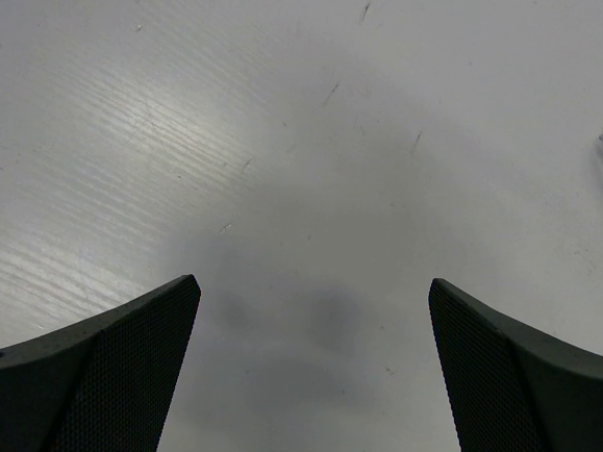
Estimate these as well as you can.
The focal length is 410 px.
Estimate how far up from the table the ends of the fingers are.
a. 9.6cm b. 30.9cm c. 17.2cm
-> a. 9.6cm
